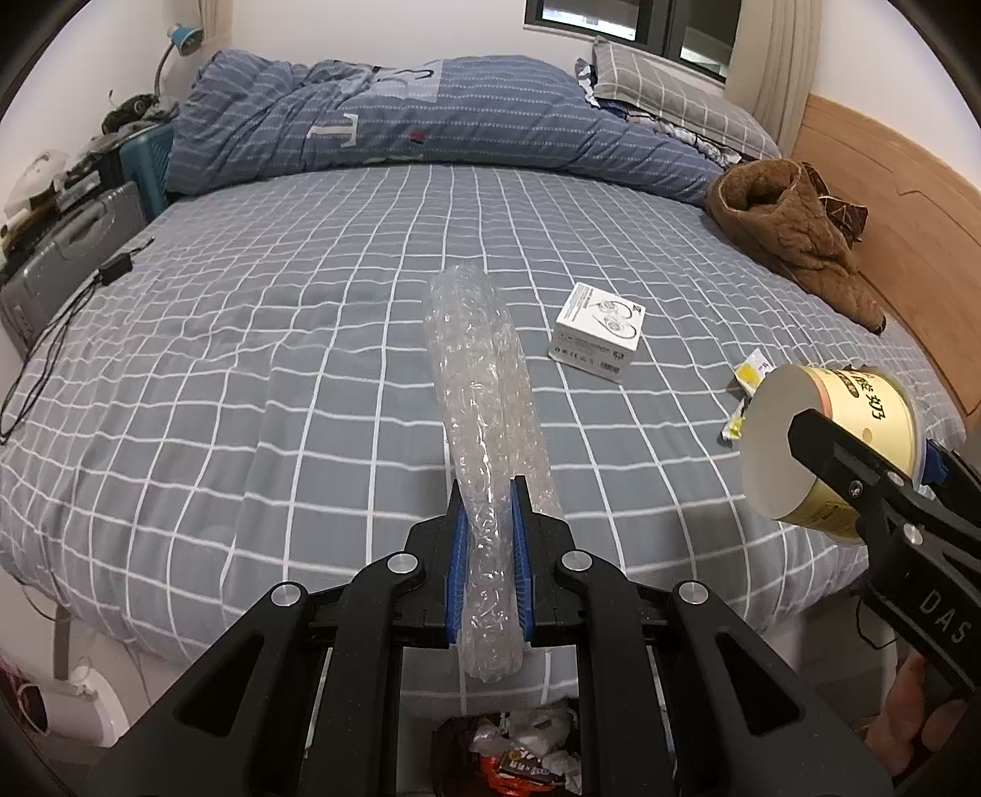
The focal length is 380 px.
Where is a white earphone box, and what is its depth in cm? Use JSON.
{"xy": [598, 330], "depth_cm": 29.0}
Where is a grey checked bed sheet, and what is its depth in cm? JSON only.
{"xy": [233, 427], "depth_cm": 23.3}
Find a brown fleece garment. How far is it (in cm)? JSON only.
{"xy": [767, 208], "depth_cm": 53.9}
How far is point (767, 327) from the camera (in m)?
0.410
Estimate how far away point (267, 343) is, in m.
0.295
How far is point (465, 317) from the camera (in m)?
0.134
